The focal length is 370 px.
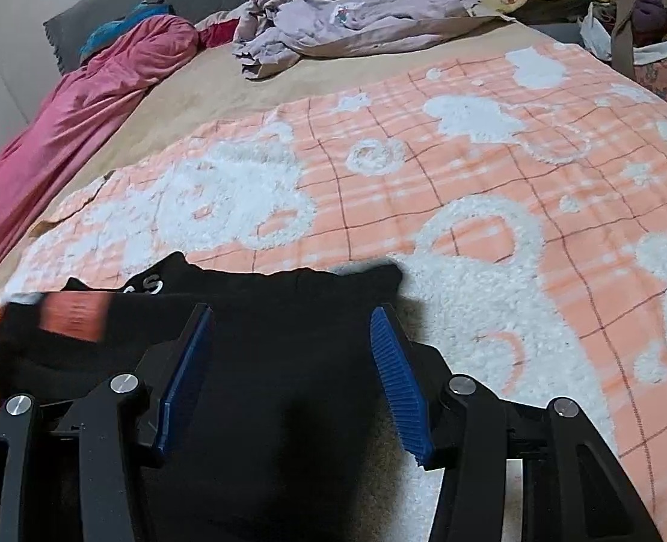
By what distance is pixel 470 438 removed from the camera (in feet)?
0.217

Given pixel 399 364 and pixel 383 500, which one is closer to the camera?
pixel 399 364

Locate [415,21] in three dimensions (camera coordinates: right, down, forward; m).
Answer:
(0.169, -0.455, 0.568)

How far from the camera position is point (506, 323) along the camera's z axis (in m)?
0.202

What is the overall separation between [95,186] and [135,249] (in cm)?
30.1

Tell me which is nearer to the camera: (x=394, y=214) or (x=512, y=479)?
(x=512, y=479)

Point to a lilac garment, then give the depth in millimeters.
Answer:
[350,20], 719 millimeters

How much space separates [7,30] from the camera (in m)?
1.391

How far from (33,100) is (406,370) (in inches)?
120.52

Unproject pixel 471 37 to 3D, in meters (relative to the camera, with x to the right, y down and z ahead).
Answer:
(0.276, -0.424, 0.564)

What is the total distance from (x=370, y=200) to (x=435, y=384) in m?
0.247

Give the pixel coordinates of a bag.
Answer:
(662,44)

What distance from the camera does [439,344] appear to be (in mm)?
211

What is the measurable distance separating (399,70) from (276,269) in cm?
42.5

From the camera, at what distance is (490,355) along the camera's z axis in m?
0.193

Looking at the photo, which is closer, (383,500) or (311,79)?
(383,500)

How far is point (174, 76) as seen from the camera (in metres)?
1.124

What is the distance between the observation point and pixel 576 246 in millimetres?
218

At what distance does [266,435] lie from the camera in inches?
7.29
